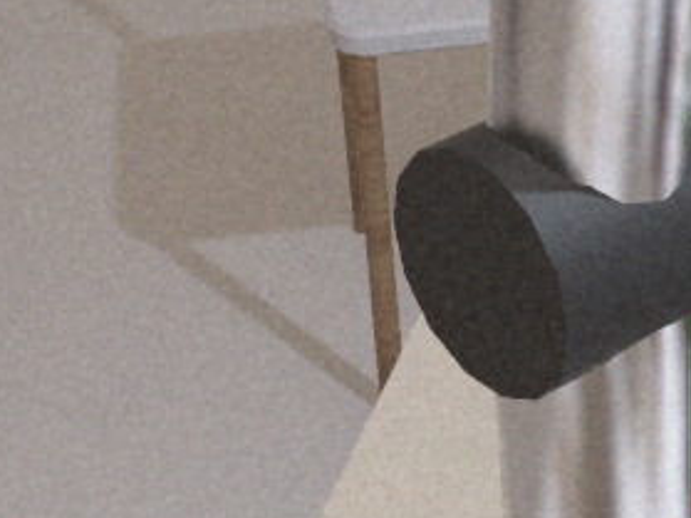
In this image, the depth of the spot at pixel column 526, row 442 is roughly 22.8 in.
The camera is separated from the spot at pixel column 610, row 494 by 22.7 in.
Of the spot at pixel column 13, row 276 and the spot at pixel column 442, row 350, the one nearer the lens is the spot at pixel column 442, row 350.
